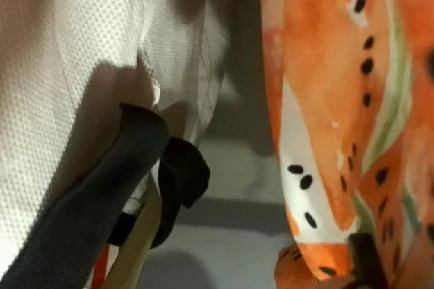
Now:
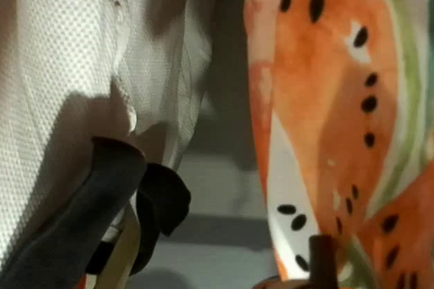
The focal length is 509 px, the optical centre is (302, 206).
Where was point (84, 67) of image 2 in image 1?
[113, 38]
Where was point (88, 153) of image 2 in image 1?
[116, 117]
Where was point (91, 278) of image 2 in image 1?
[114, 249]
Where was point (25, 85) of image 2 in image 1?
[59, 51]
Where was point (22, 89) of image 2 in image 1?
[57, 54]
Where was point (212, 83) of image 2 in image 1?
[232, 64]
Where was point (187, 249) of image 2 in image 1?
[204, 232]
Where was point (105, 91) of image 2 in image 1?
[132, 62]
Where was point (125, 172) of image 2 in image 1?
[149, 139]
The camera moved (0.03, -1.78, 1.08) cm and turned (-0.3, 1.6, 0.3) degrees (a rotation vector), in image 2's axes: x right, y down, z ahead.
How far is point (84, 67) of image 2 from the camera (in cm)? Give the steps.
Match in image 1: (113, 38)
Lens distortion: small
With the camera's turn undone = (113, 38) rotated by (0.3, -1.6, -0.3) degrees = (95, 34)
Parallax in y = 34 - 67 = -33 px
Pixels from centre = 34 - 206 = -172 px
Depth = (focal length * move down - pixels from centre * move ahead) / parallax = (509 * (-1.78) - (-172) * 1.08) / (-33) = (-906.02 - (-185.76)) / (-33) = -720.26 / (-33) = 21.8 cm
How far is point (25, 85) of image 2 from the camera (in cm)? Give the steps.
Match in image 1: (59, 51)
Lens distortion: small
With the camera's turn undone = (59, 51) rotated by (0.3, -1.6, -0.3) degrees = (40, 47)
Parallax in y = 47 - 85 = -38 px
Pixels from centre = 47 - 206 = -159 px
Depth = (focal length * move down - pixels from centre * move ahead) / parallax = (509 * (-1.78) - (-159) * 1.08) / (-38) = (-906.02 - (-171.72)) / (-38) = -734.3 / (-38) = 19.3 cm
